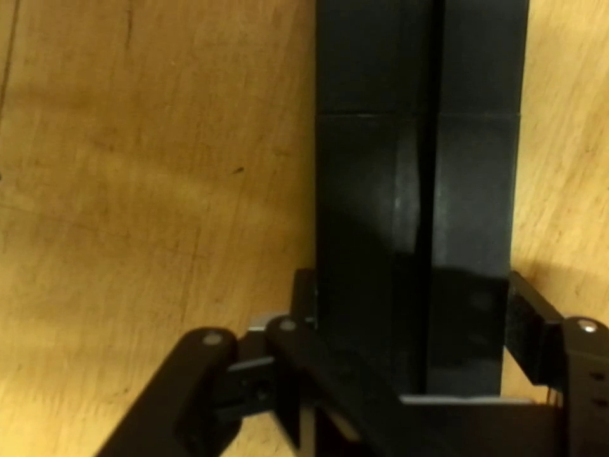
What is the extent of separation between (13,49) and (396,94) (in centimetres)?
12.2

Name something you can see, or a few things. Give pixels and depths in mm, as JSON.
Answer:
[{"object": "grooved black bar", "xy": [377, 209], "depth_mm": 147}]

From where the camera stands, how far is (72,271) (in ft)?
0.543

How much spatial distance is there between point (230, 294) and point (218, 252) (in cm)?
1.6

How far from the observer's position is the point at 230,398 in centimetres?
11.4

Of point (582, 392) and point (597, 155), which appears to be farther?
point (597, 155)

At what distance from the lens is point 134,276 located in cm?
16.6

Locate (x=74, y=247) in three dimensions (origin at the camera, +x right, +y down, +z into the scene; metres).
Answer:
(-0.079, 0.006, 0.164)

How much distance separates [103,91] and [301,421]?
0.396 ft

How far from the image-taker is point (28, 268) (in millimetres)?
165

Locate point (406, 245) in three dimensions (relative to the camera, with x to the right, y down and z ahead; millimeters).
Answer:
(34, 6, 152)

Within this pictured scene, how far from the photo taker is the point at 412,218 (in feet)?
0.495

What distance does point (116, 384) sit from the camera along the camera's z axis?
174 mm

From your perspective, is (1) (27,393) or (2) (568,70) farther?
(1) (27,393)

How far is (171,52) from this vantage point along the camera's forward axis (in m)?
0.153

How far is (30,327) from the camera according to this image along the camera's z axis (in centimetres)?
16.9

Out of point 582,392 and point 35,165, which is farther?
point 35,165
